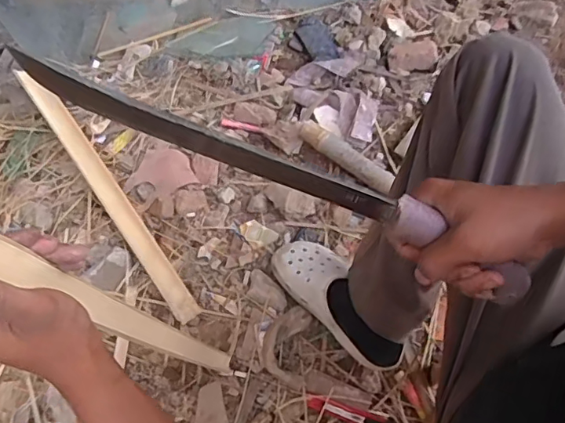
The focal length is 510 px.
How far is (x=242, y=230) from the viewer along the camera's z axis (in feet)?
2.998

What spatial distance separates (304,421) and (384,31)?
776 mm

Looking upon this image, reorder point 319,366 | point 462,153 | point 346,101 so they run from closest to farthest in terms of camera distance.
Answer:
point 462,153, point 319,366, point 346,101

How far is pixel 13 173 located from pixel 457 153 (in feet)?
2.541

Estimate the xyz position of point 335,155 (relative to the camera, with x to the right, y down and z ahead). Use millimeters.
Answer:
(95, -101, 936)

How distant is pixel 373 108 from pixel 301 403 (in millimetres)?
545

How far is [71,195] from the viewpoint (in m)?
0.919

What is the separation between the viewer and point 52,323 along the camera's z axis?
0.305 meters

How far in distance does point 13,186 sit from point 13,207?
4.4 centimetres

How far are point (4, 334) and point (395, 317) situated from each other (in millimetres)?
556

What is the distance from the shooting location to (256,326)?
84.7 cm

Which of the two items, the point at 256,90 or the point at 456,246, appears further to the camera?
the point at 256,90

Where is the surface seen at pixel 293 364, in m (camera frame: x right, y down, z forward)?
(0.018, 0.247, 0.829)

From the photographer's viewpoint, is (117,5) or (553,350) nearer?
(553,350)

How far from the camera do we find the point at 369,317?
746mm

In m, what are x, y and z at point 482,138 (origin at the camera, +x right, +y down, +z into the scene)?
(0.235, -0.086, 0.622)

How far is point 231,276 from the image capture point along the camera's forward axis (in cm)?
86.9

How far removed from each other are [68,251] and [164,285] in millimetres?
519

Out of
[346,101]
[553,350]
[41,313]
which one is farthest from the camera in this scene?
[346,101]

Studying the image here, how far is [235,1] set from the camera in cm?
112.4

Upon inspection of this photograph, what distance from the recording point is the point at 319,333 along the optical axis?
851mm

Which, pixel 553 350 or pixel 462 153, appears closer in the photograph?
pixel 553 350

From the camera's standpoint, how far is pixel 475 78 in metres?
0.579
